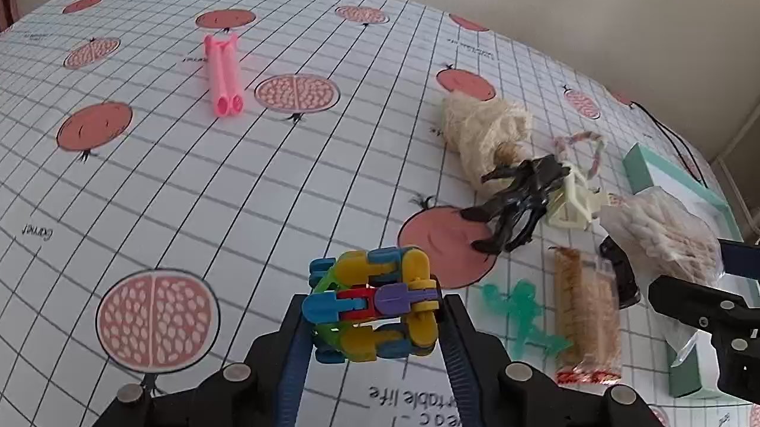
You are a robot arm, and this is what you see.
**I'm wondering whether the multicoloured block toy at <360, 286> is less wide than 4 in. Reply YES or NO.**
YES

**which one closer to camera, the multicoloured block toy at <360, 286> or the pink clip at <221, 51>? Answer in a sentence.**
When the multicoloured block toy at <360, 286> and the pink clip at <221, 51> are compared by distance to the camera, the closer is the multicoloured block toy.

